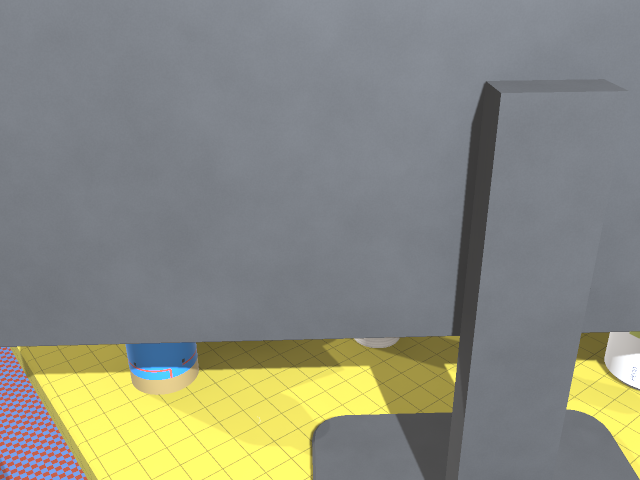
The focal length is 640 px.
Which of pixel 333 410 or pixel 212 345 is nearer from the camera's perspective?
pixel 333 410

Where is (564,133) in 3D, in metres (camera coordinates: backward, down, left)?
(-0.281, -0.047, -0.107)

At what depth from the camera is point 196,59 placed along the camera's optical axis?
28.8 centimetres

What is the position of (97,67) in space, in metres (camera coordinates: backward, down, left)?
(-0.289, -0.078, 0.100)

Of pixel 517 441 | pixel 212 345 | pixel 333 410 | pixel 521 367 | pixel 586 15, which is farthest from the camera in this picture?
pixel 212 345

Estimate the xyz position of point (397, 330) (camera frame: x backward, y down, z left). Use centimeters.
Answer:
(-35.4, 5.0, -4.3)

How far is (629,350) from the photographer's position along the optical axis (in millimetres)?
517

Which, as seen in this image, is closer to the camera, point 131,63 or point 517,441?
point 131,63

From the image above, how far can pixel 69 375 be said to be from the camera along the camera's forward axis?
0.553 meters

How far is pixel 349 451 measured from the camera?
455mm

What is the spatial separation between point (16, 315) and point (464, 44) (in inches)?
10.49

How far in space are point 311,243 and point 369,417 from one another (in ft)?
0.690

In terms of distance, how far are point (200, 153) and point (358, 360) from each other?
12.38 inches

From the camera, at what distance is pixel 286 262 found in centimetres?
33.4

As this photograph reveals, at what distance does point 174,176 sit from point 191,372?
0.888 ft

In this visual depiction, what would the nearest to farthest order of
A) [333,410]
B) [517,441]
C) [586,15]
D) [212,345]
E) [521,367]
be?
[586,15]
[521,367]
[517,441]
[333,410]
[212,345]

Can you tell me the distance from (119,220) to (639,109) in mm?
258

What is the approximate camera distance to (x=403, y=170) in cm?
31.4

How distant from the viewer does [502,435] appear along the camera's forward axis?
35.4cm

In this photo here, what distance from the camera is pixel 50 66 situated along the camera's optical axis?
288mm

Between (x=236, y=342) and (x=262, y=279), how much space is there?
0.273 m

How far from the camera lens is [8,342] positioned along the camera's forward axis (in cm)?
35.0
